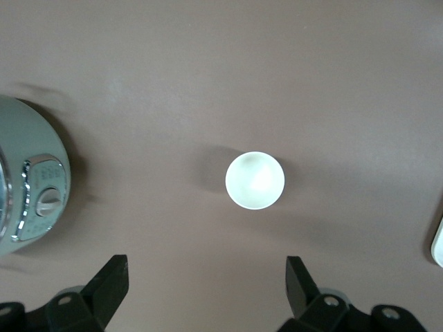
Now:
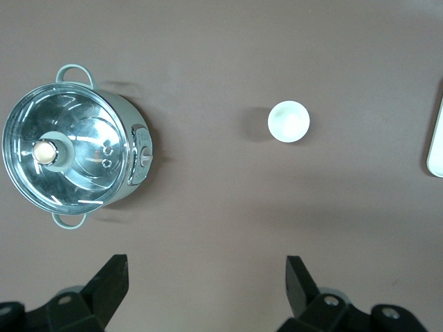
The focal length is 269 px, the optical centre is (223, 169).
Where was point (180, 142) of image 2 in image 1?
[113, 178]
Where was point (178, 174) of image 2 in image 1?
[106, 220]
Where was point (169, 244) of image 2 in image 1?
hidden
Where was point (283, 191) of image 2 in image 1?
[242, 259]
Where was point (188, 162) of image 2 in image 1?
[121, 206]
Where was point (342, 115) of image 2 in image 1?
[331, 171]
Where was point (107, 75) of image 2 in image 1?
[22, 75]
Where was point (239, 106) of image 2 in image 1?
[197, 142]
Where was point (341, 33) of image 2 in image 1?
[343, 64]
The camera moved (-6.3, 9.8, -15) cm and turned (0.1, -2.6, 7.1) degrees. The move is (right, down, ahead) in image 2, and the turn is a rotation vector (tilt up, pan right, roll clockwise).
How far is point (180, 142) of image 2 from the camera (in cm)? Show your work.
Match in image 1: (113, 178)
Lens distortion: small
With the camera's turn undone = (113, 178) rotated by (-0.1, 2.6, -7.1) degrees = (129, 191)
Disparity in x = 129 − 180 = -51 px
Pixels from centre = 129 − 223 = -94 px
Depth = (focal length × move right − pixels from centre × move ahead) ÷ disparity = (269 × (-6.3) − (-94) × (-15)) ÷ (-51) = (-1694.7 − 1410) ÷ (-51) = -3104.7 ÷ (-51) = 60.9 cm
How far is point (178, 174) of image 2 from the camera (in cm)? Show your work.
Match in image 1: (106, 220)
Lens distortion: small
With the camera's turn undone = (106, 220) rotated by (-0.1, 2.6, -7.1) degrees = (127, 233)
Disparity in y = 233 − 174 = 59 px
Pixels from centre = 233 − 169 = 64 px
Depth = (focal length × move down − pixels from centre × move ahead) ÷ disparity = (269 × 9.8 − 64 × (-15)) ÷ 59 = (2636.2 − (-960)) ÷ 59 = 3596.2 ÷ 59 = 61.0 cm
